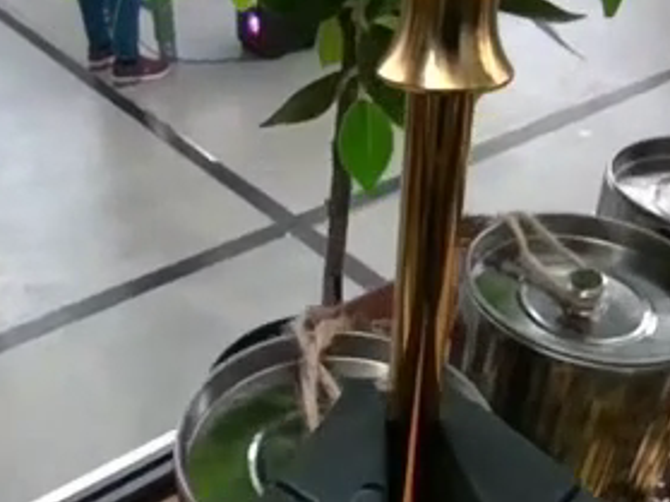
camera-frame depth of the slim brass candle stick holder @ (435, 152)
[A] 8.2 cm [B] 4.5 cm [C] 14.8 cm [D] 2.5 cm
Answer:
A
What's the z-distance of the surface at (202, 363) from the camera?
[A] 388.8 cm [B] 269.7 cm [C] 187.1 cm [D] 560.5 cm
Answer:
C
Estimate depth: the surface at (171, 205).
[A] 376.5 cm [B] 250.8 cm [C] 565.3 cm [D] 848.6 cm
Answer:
B
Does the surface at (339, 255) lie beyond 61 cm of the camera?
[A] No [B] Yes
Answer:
A
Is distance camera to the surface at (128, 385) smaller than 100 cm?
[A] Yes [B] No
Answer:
B
